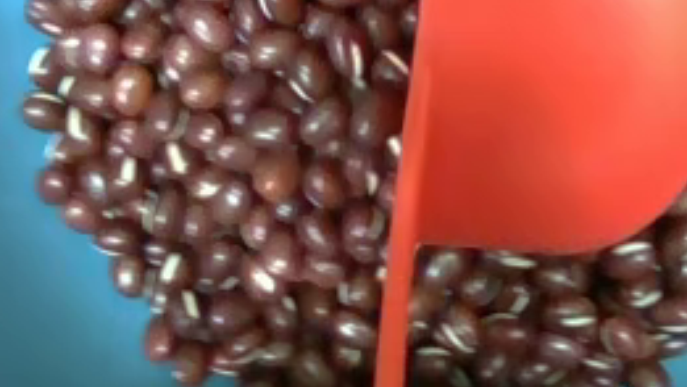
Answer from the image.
<question>What's the z-distance of the point at [314, 369] from the camera (cm)? Leave out the unit.</question>
<answer>12.8</answer>
<question>What's the depth of the point at [159, 6] in this frame (cm)? Leave out the unit.</question>
<answer>12.5</answer>
<question>does the point at [535, 177] exceed 4.6 cm in distance from the camera</question>
<answer>yes</answer>
<question>I want the one farther from the camera, the point at [564, 225] or the point at [340, 46].</question>
<answer>point at [340, 46]</answer>
<question>Guess how far the point at [590, 238] is from the lens. (Unit: cm) Leave out the unit.</question>
<answer>9.7</answer>
<question>Checking: how far is the point at [340, 46] from the point at [535, 177] (cm)? Leave out the unit.</question>
<answer>3.8</answer>
<question>i need the depth for the point at [511, 185]
(Unit: cm) Leave out the unit.</question>
<answer>9.4</answer>
<question>Find the distance between the point at [314, 369] and the point at [590, 238]. (Unit: cm) Leave out the unit.</question>
<answer>5.0</answer>
